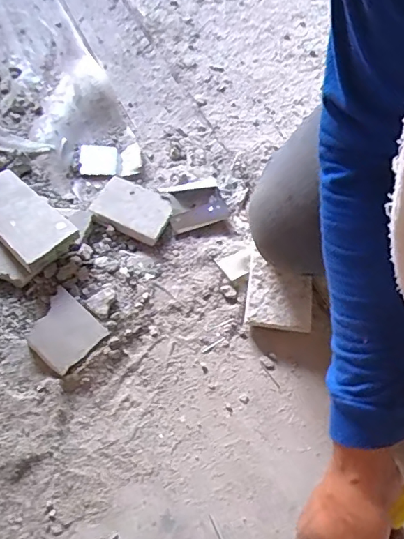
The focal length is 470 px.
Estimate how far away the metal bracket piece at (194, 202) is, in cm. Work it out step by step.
Opposite edges: (170, 223), (227, 206)
Real size ≈ 8.4 cm
Size in pixels = √((227 - 170)² + (223 - 206)²) = 59 px
Depth = focal length · real size / size in pixels = 470 · 8.4 / 59 = 66.9 cm
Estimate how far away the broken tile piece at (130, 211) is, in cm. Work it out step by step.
Opposite edges: (100, 191), (165, 227)
Real size ≈ 10.4 cm
Size in pixels = √((165 - 100)² + (227 - 191)²) = 74 px
Depth = focal length · real size / size in pixels = 470 · 10.4 / 74 = 66.1 cm
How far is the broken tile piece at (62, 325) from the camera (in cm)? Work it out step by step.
Opposite edges: (57, 287), (107, 336)
Real size ≈ 8.2 cm
Size in pixels = √((107 - 57)² + (336 - 287)²) = 70 px
Depth = focal length · real size / size in pixels = 470 · 8.2 / 70 = 55.1 cm
